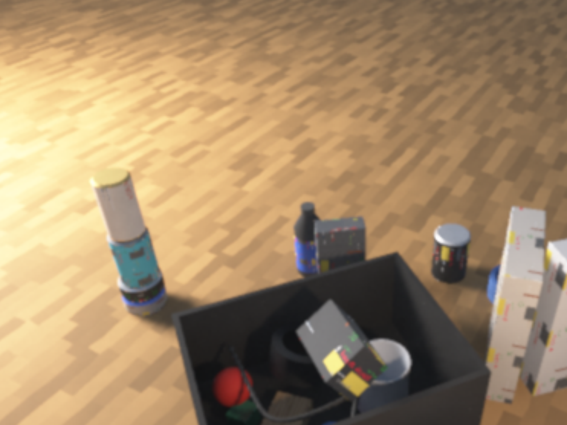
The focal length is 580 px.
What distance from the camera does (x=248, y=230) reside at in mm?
1398

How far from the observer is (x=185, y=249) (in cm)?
135.4

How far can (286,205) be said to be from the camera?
1.472m

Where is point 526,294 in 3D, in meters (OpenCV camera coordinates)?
(0.347, 0.117, 0.785)

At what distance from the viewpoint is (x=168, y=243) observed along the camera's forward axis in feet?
4.522

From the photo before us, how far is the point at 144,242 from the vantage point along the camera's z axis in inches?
43.49

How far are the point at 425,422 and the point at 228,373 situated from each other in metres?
0.315

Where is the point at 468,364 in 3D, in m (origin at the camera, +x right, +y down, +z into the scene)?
(0.274, 0.226, 0.820)

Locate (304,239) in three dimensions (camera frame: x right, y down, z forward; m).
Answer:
(0.044, 0.055, 1.176)

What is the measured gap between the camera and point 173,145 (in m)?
1.781

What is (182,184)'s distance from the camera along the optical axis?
1.595 meters

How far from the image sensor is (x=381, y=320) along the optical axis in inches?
42.83

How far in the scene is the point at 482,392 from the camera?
0.796 m
